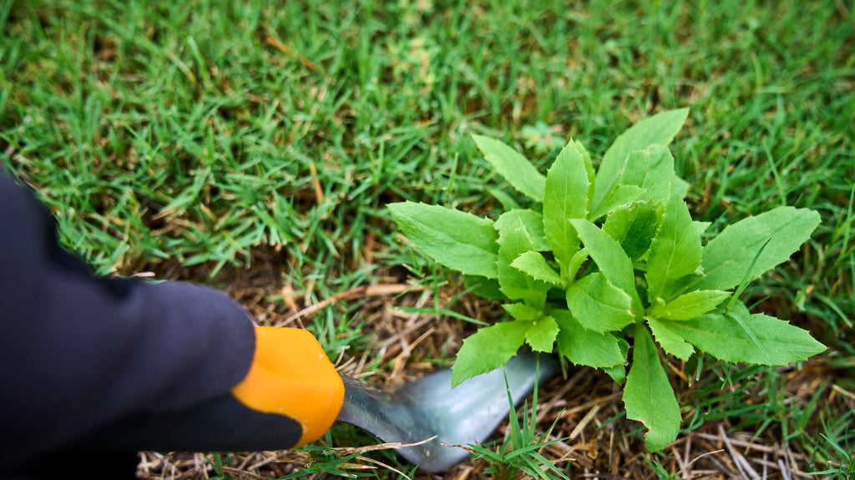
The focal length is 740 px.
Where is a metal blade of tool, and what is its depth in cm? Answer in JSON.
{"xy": [443, 408], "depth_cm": 40.6}
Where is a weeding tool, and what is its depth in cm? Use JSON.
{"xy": [336, 403], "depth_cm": 32.1}
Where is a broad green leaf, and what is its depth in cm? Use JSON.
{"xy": [746, 341], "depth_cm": 35.4}
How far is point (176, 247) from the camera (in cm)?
45.5
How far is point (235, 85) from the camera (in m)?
0.496
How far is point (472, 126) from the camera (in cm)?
49.3
